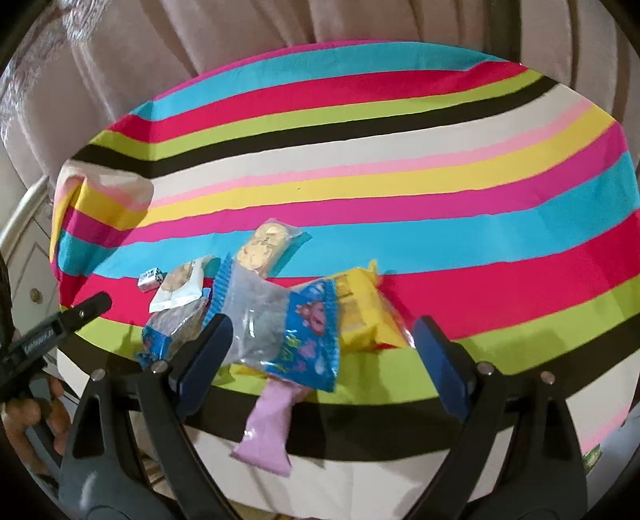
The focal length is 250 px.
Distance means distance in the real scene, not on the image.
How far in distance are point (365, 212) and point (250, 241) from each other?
0.126 metres

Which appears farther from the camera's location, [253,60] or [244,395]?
[253,60]

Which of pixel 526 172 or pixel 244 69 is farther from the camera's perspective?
pixel 244 69

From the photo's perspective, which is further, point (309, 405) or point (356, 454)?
point (309, 405)

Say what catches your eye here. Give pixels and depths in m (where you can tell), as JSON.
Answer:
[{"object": "yellow pack", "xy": [362, 319], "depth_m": 0.147}, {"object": "blue cartoon pack", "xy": [279, 331]}, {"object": "pink pack", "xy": [269, 431], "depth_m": 0.114}, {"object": "cracker pack", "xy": [263, 251], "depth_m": 0.230}]

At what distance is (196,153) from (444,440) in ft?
1.749

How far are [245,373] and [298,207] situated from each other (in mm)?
192

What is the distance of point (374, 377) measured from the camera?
158mm

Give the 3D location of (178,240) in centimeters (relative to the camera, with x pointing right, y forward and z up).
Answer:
(-19.3, 28.9, 1.4)

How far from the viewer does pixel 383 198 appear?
0.273 m

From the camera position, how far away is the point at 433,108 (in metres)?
0.328

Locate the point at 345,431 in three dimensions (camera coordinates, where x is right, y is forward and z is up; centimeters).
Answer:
(1.6, 13.6, -12.5)

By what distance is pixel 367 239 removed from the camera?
0.787 ft

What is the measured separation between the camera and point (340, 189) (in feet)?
0.966

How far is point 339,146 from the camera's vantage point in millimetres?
346

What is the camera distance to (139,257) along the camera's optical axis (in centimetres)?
28.5

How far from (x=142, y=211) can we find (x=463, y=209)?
51.4 centimetres

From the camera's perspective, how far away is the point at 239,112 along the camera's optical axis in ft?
1.301
